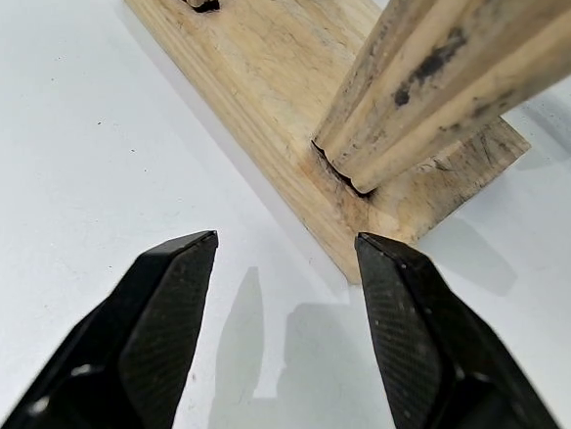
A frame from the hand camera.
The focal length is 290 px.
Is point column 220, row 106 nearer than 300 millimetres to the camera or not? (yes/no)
Yes.

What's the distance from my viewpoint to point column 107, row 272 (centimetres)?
Approx. 13.2 centimetres.

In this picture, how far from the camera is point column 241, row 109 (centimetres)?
Approx. 15.6 centimetres.

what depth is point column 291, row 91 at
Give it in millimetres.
Approx. 159 millimetres.

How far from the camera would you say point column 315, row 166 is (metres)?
Approx. 0.140 metres.

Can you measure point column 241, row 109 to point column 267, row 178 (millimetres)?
Approx. 38 millimetres.

